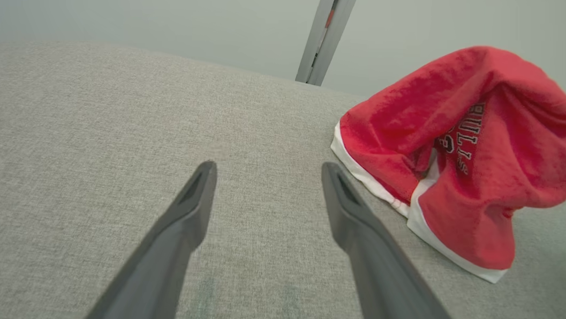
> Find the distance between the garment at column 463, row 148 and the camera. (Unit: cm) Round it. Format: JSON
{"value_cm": 19}
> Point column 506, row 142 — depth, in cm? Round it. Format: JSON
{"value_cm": 17}
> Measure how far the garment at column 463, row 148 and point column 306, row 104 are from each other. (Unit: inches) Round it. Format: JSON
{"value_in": 7}
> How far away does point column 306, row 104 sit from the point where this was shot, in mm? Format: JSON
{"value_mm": 333}
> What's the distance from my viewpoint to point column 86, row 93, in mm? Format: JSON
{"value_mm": 234}
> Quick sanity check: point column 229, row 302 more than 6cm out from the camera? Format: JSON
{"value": true}
